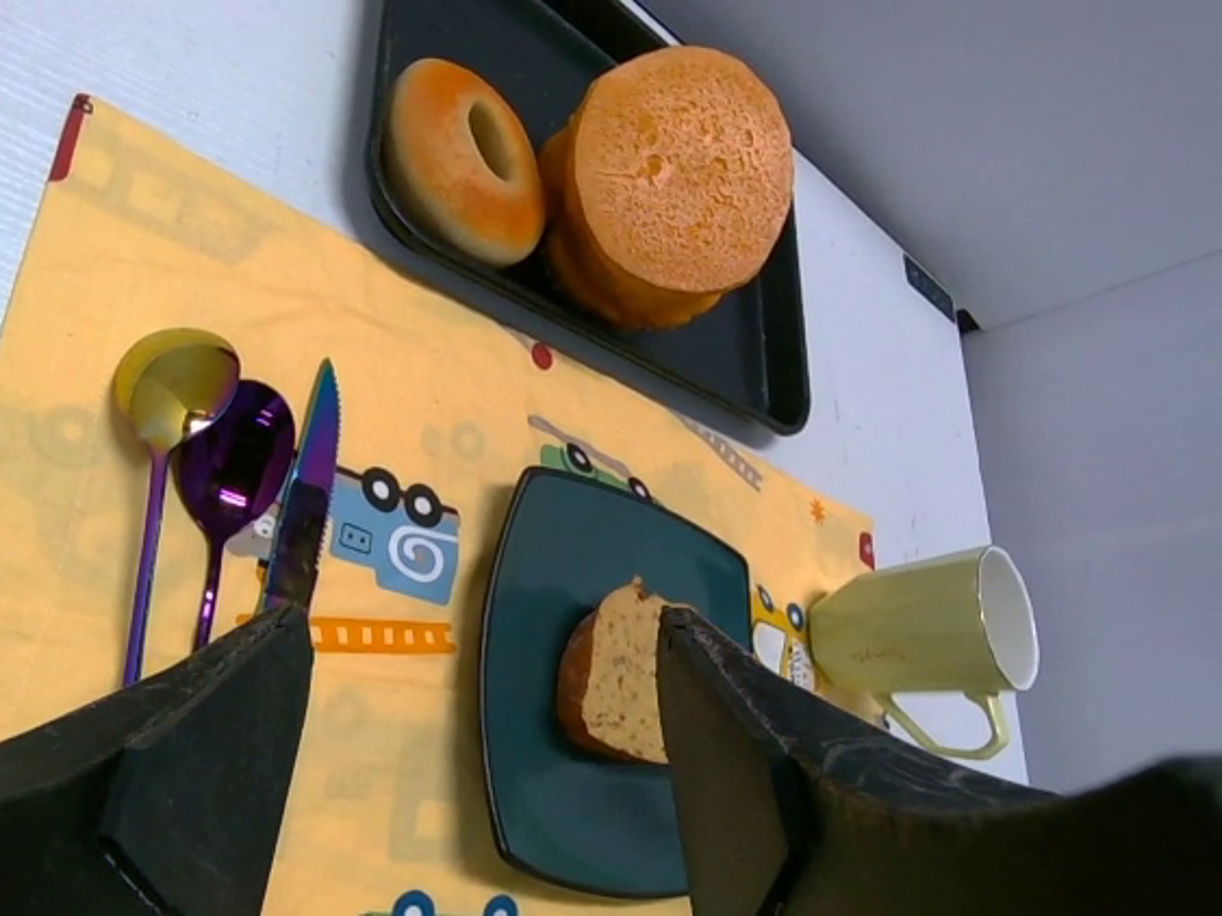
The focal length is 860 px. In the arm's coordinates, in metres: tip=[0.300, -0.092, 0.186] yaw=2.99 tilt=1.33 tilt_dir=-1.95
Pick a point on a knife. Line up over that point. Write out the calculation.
Knife: pixel (300, 489)
Going straight down, the gripper lands at: (131, 721)
Error right in the picture ≈ 0.047 m
Error up in the picture ≈ 0.091 m
Picture right, in the arm's axes = (cos(yaw), sin(yaw)) = (cos(2.99), sin(2.99)) = (-0.989, 0.151)
Picture up, in the arm's axes = (-sin(yaw), cos(yaw)) = (-0.151, -0.989)
Move = error right * picture right + error up * picture up = 0.047 * (-0.989, 0.151) + 0.091 * (-0.151, -0.989) = (-0.060, -0.083) m
Target = tip + move = (0.300, -0.092) + (-0.060, -0.083) = (0.240, -0.175) m
Length of the move = sqrt((-0.060)^2 + (-0.083)^2) = 0.102 m
Lined up to begin with (within 0.02 m)? 0.102 >= 0.02, so no
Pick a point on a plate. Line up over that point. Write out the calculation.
Plate: pixel (571, 804)
Going straight down, the gripper lands at: (131, 721)
Error right in the picture ≈ 0.178 m
Error up in the picture ≈ -0.019 m
Picture right, in the arm's axes = (cos(yaw), sin(yaw)) = (cos(2.99), sin(2.99)) = (-0.989, 0.151)
Picture up, in the arm's axes = (-sin(yaw), cos(yaw)) = (-0.151, -0.989)
Move = error right * picture right + error up * picture up = 0.178 * (-0.989, 0.151) + (-0.019) * (-0.151, -0.989) = (-0.173, 0.046) m
Target = tip + move = (0.300, -0.092) + (-0.173, 0.046) = (0.127, -0.046) m
Length of the move = sqrt((-0.173)^2 + 0.046^2) = 0.179 m
Lined up to begin with (within 0.02 m)? 0.179 >= 0.02, so no
